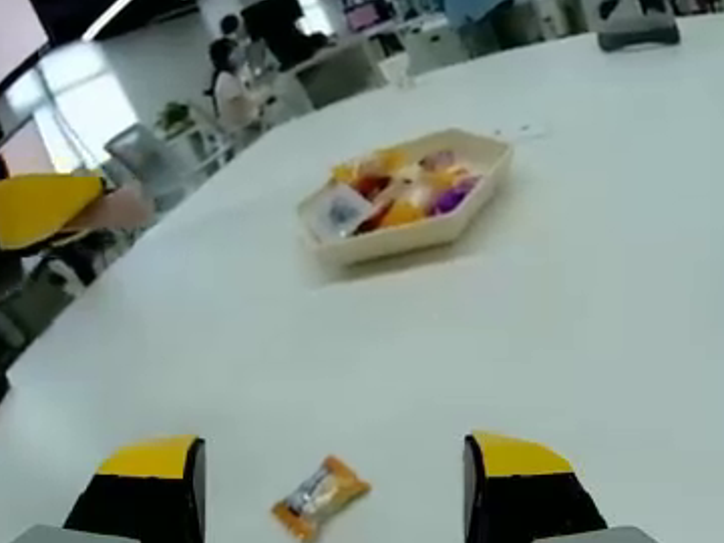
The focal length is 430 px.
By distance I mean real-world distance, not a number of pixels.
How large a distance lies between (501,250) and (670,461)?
19.1cm

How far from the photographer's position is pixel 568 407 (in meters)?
0.173

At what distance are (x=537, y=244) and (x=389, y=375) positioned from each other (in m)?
0.138

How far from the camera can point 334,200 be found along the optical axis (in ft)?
1.322

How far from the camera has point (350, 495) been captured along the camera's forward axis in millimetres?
177

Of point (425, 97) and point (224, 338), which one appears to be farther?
point (425, 97)

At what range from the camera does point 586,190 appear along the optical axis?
0.305 meters

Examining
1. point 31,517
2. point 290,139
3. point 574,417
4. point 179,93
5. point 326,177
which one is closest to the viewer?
point 574,417

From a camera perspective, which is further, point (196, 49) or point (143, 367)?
point (196, 49)

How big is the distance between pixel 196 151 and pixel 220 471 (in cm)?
358.5

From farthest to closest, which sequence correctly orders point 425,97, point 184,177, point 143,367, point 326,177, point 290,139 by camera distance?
point 184,177
point 290,139
point 425,97
point 326,177
point 143,367

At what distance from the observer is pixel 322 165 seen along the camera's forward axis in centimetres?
63.8

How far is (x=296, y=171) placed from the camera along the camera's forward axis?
26.44 inches

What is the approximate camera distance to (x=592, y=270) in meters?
0.235

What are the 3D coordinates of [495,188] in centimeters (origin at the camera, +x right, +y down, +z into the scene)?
(12.1, -7.3, 36.5)

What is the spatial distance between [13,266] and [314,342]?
197 mm

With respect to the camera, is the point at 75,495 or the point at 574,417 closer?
the point at 574,417

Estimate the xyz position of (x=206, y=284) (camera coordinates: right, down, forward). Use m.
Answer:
(-0.172, 0.016, 0.450)

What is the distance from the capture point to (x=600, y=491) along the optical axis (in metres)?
0.134

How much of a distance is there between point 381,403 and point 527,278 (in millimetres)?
119

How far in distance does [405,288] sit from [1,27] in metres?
0.827

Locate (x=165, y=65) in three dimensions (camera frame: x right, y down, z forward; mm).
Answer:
(-2483, -2608, 4540)

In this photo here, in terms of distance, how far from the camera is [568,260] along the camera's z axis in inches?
9.94
